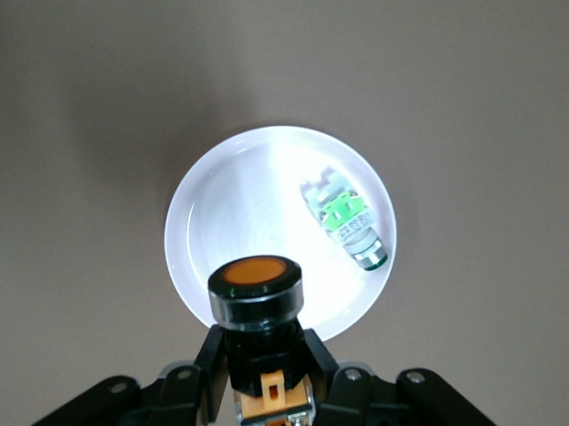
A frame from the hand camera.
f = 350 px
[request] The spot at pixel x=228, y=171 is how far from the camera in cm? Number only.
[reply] 28.0
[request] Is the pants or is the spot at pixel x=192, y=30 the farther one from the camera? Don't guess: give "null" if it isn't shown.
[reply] null
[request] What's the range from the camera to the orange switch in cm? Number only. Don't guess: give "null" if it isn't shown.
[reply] 12.4
